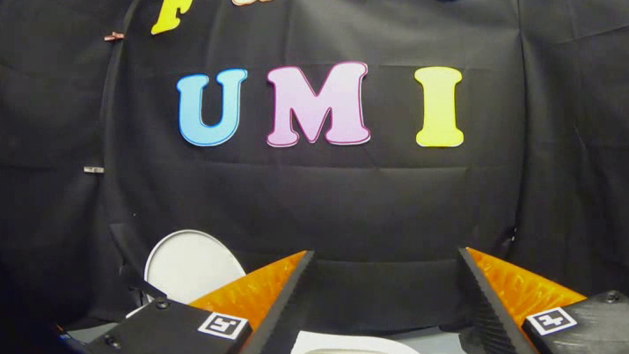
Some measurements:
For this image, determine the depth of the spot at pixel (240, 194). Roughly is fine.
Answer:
104 centimeters or so.
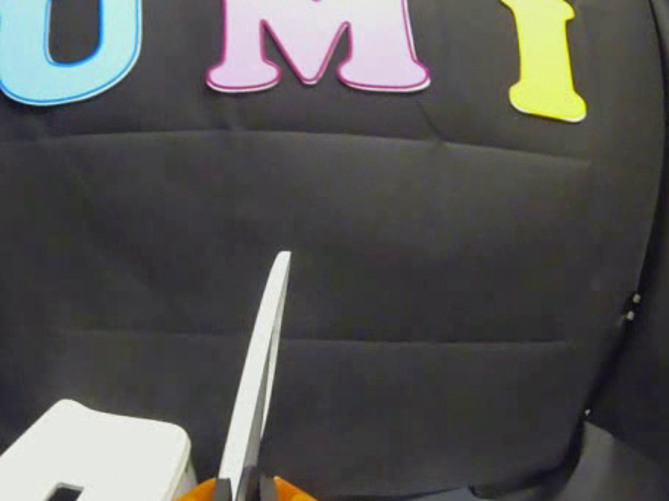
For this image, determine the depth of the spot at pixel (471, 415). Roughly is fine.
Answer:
91 centimeters or so.
